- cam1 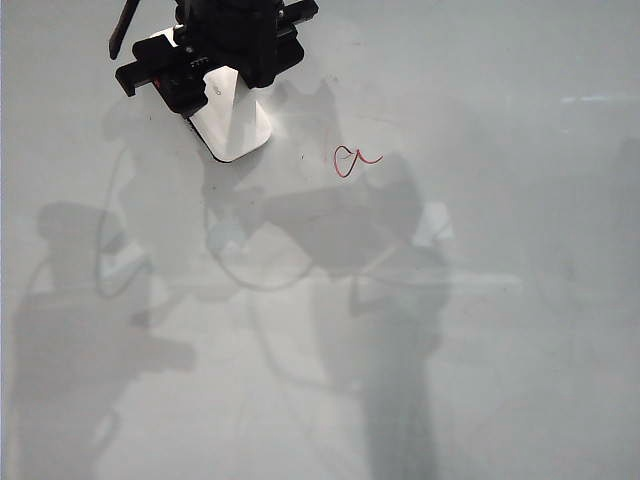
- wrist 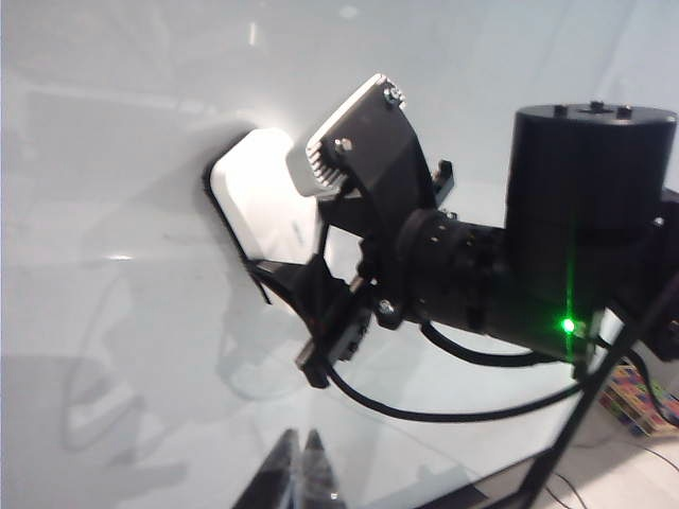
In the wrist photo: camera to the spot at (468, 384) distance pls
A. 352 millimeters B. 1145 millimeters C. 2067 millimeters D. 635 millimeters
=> D. 635 millimeters
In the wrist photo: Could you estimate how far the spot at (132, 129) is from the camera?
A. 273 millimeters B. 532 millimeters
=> A. 273 millimeters
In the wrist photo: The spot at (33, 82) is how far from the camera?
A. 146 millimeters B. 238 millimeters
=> B. 238 millimeters
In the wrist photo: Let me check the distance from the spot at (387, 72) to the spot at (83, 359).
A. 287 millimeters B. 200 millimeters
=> A. 287 millimeters
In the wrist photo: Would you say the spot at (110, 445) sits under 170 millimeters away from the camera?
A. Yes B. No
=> B. No
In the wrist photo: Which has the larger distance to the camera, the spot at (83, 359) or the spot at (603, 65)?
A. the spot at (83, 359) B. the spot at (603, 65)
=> B. the spot at (603, 65)
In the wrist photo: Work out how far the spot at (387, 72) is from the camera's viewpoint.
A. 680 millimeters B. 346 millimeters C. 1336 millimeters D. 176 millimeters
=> B. 346 millimeters
